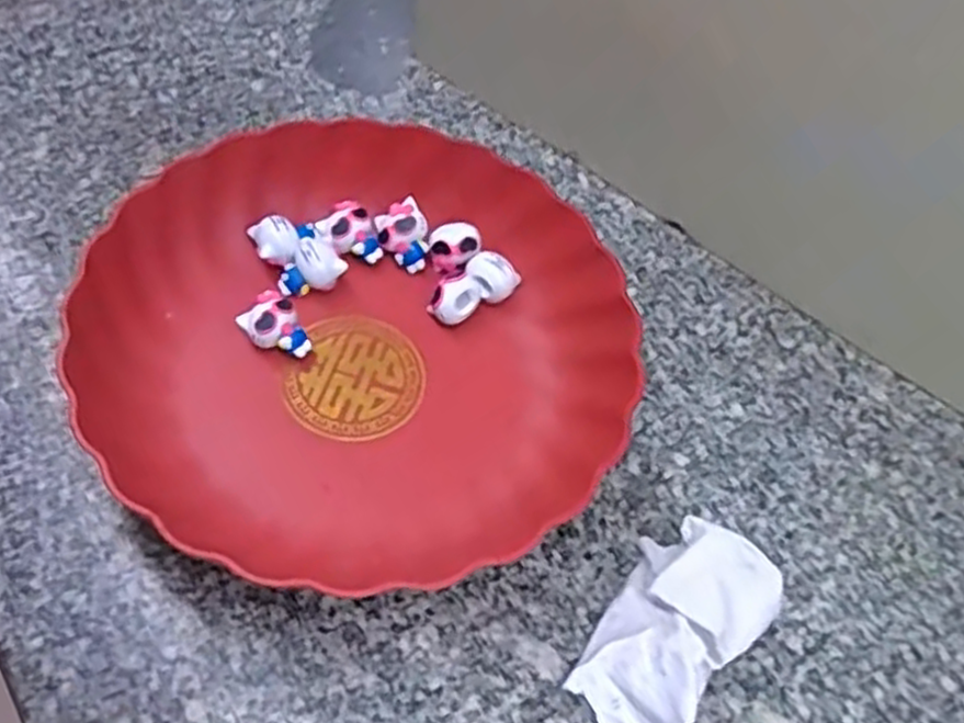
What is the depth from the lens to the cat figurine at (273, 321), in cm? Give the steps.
Edge pixels: (257, 297), (306, 355)
True size across the line of sight ≈ 3.7 cm
Size in the image = √((306 − 257)² + (355 − 297)²) = 76 px
Focal length ≈ 810 px
Distance from the camera = focal length × true size / size in the image = 810 × 3.7 / 76 = 39.4 cm
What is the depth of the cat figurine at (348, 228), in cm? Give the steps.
Edge pixels: (331, 210), (380, 259)
True size across the line of sight ≈ 3.6 cm
Size in the image = √((380 − 331)² + (259 − 210)²) = 69 px
Distance from the camera = focal length × true size / size in the image = 810 × 3.6 / 69 = 42.3 cm
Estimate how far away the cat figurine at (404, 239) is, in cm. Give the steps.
Edge pixels: (409, 195), (410, 274)
True size across the line of sight ≈ 4.1 cm
Size in the image = √((410 − 409)² + (274 − 195)²) = 79 px
Distance from the camera = focal length × true size / size in the image = 810 × 4.1 / 79 = 42.0 cm
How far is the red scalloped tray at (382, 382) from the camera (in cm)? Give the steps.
Edge pixels: (58, 357), (641, 357)
True size across the line of sight ≈ 27.0 cm
Size in the image = 641 − 58 = 583 px
Distance from the camera = focal length × true size / size in the image = 810 × 27.0 / 583 = 37.5 cm
